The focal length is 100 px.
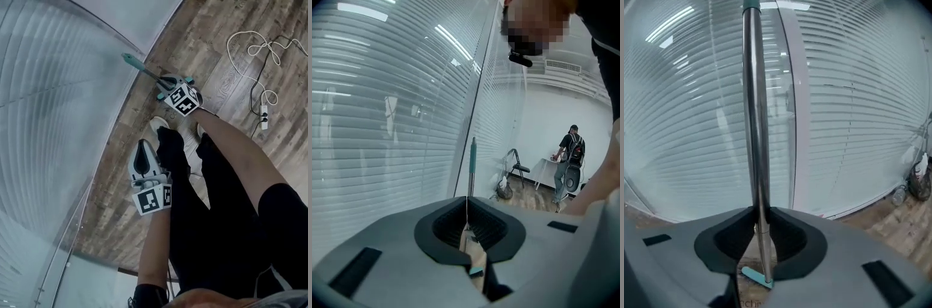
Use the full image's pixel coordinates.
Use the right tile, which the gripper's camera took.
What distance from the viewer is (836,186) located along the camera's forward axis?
0.318 metres

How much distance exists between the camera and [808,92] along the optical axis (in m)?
0.180

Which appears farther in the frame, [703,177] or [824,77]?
[703,177]

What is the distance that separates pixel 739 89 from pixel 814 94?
0.488 feet

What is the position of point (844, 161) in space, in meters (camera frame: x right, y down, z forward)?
(0.202, 0.022, 0.275)

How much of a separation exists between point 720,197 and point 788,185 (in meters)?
0.220

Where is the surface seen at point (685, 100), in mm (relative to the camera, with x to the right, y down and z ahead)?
(-197, -124, 142)

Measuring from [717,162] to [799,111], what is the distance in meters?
0.229

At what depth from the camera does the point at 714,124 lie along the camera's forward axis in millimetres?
179

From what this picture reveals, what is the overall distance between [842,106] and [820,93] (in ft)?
0.227

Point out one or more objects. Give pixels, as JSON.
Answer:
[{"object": "silver pole", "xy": [758, 141]}]

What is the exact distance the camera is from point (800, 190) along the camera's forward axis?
29.5 centimetres

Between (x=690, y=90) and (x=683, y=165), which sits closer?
(x=690, y=90)

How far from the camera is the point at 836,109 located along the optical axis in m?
0.204

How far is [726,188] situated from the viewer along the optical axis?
0.253m

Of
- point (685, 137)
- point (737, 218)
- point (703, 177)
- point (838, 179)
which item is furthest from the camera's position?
point (838, 179)

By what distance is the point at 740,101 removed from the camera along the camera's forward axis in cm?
17.1

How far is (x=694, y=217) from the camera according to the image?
0.292m
